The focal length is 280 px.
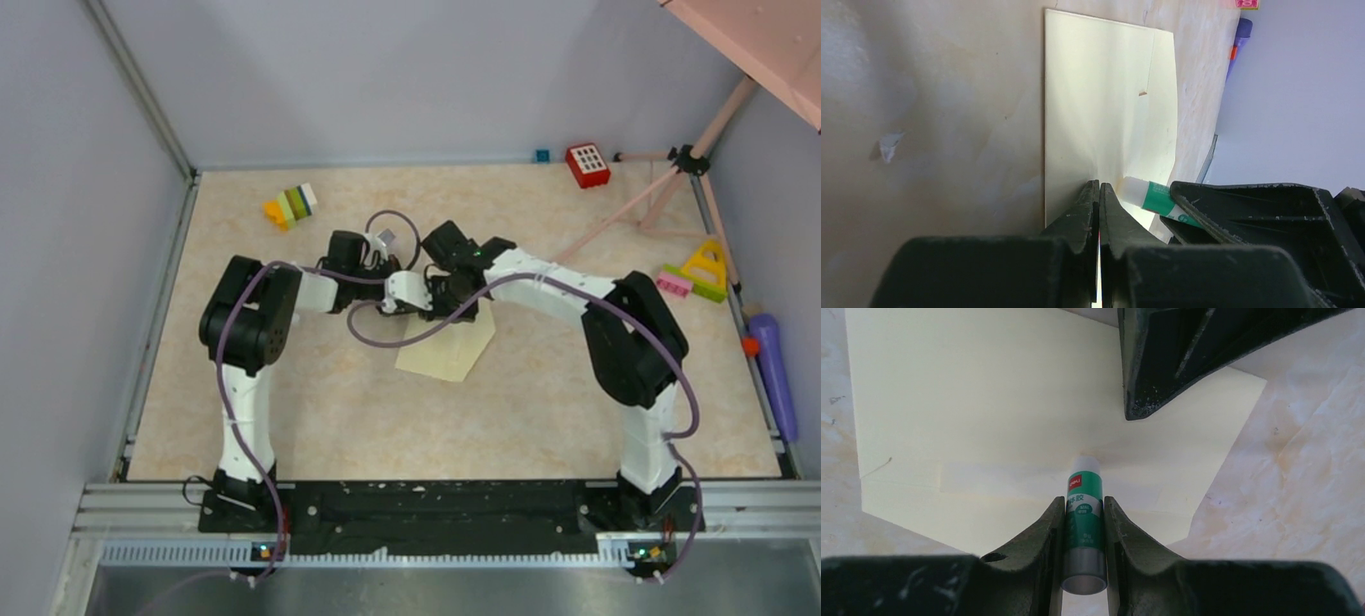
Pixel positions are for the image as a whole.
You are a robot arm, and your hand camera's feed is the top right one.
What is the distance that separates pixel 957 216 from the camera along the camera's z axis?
82 millimetres

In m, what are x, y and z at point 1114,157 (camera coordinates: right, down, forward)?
(0.010, 0.002, 0.170)

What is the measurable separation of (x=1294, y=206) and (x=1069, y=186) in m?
0.13

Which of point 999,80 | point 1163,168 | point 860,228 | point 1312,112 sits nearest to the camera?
point 860,228

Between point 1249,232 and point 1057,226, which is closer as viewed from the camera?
point 1057,226

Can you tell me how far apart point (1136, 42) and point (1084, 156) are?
74mm

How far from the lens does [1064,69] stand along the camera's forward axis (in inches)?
4.22

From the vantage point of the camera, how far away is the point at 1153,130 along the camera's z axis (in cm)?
22.7

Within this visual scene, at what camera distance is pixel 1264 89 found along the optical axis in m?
0.66

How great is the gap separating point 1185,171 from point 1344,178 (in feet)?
1.71

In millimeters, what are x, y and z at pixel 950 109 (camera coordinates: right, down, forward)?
(-38, -11, 71)

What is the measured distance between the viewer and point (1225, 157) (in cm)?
80.8

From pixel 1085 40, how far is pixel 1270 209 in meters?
0.14

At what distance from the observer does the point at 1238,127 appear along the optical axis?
74.4cm

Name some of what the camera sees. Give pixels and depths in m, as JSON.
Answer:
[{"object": "pale cream envelope", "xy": [1097, 96], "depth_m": 0.134}, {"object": "small white scrap", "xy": [887, 144], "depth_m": 0.060}]

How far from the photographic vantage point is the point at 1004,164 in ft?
0.30

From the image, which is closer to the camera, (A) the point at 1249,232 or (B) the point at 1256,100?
(A) the point at 1249,232

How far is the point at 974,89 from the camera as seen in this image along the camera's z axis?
0.248 ft
